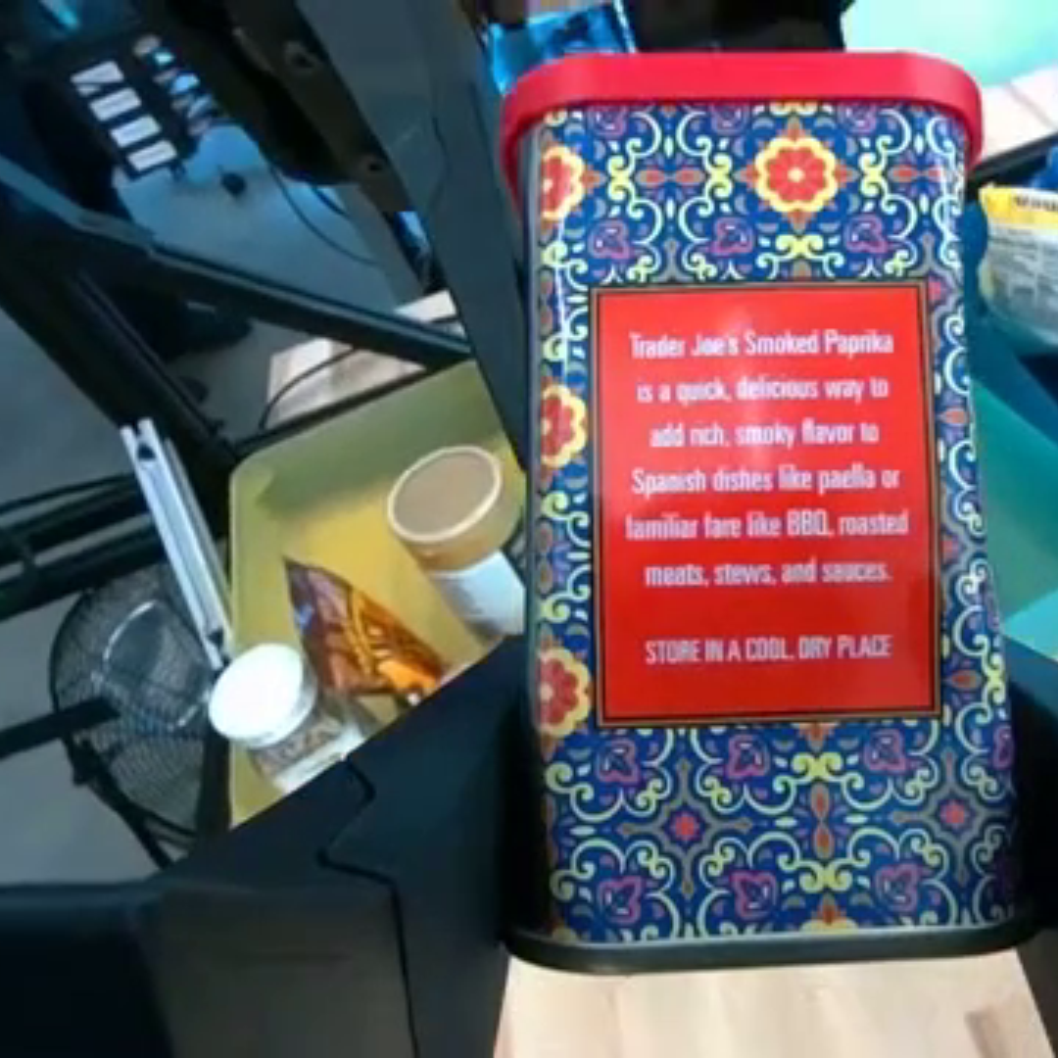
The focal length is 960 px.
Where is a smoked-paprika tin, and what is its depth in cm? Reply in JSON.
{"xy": [771, 706], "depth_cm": 7.8}
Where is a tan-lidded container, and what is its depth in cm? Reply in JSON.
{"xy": [456, 501], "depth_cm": 44.2}
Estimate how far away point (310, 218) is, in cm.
271.9
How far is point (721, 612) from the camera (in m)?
0.079
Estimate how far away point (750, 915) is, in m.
0.075
